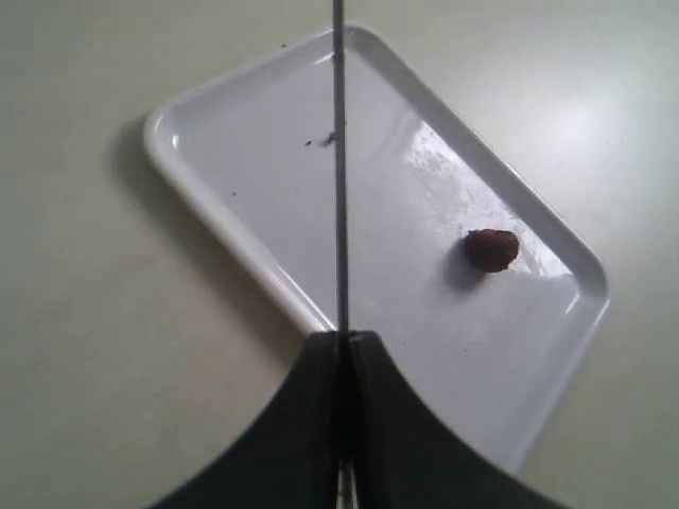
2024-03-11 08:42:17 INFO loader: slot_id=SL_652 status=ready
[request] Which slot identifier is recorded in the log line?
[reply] The recorded slot identifier is SL_652.
[request] The spot at (365, 365) to the tray at (265, 181), how far (m)? No need to be exact.
[reply] 0.21 meters
[request] Depth reading at the skewer at (340, 170) (m)? No need to be exact.
[reply] 0.31 meters
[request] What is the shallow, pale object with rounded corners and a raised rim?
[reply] It is a tray.
[request] Please determine how far apart the spot at (261, 182) and the skewer at (340, 170) are. Give it in m. No need to be exact.
[reply] 0.05 meters
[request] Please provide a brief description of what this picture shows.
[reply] A thin rod extends from a dark gripper over a white tray that holds a small, dark reddish-brown lump and rests on a pale surface.
